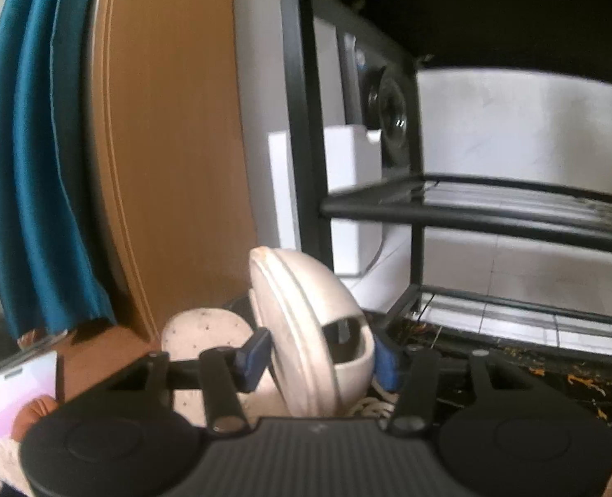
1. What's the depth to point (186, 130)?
0.513m.
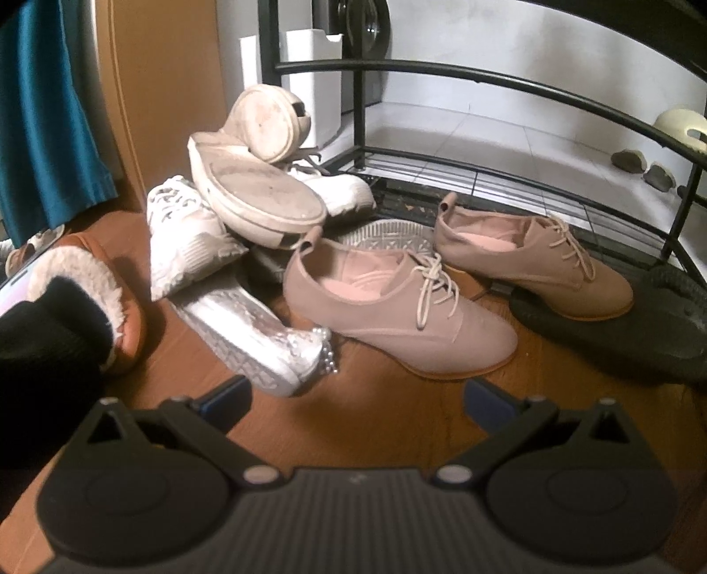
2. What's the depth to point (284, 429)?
0.264m.
